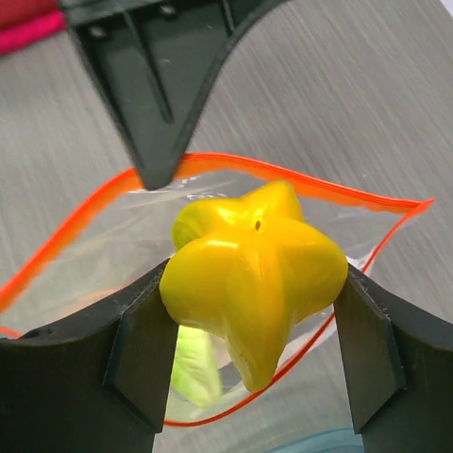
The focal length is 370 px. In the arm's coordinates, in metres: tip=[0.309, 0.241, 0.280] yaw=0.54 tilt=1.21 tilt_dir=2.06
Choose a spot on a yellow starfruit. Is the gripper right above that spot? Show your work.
Yellow starfruit: pixel (250, 271)
Going straight down, the gripper lands at: (258, 270)
Offset right in the image: about -0.008 m
Offset up in the image: about -0.011 m
Image right, in the arm's axes = (cos(yaw), sin(yaw)) = (cos(0.54), sin(0.54)) = (0.858, 0.514)
Image up, in the arm's axes = (-sin(yaw), cos(yaw)) = (-0.514, 0.858)
Move = offset right * image right + offset up * image up = -0.008 * (0.858, 0.514) + (-0.011) * (-0.514, 0.858) = (-0.001, -0.014) m
New position = tip + move = (0.309, 0.241) + (-0.001, -0.014) = (0.308, 0.227) m
Length of the move = sqrt((-0.001)^2 + (-0.014)^2) = 0.014 m
Lined up (within 0.02 m)? 0.014 < 0.02, so yes
